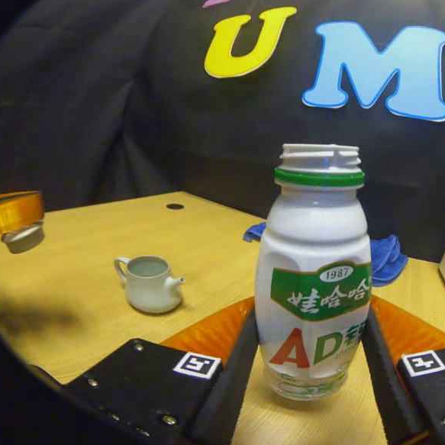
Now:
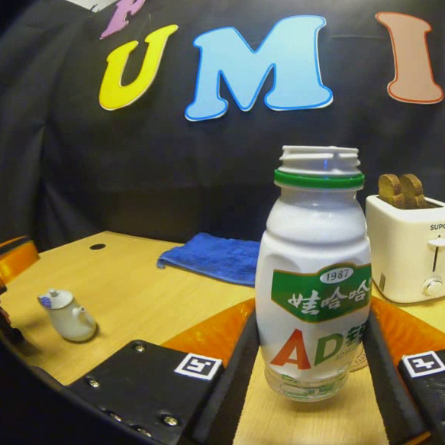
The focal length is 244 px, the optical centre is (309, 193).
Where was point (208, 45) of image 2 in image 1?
[331, 35]
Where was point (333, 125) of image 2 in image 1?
[442, 140]
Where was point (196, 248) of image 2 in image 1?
hidden
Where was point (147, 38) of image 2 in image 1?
[262, 15]
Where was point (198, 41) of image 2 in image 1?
[320, 29]
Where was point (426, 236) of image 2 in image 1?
out of view
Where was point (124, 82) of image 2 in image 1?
[235, 53]
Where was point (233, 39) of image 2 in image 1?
[358, 35]
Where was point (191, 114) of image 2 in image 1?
[308, 98]
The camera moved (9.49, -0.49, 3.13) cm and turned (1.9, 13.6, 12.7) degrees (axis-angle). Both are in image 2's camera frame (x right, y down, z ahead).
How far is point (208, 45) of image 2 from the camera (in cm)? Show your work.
Same point in image 1: (331, 35)
Lens distortion: too large to triangulate
Estimated depth: about 46.5 cm
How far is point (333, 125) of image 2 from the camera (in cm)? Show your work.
Same point in image 1: (442, 140)
Lens distortion: too large to triangulate
Estimated depth: about 49.3 cm
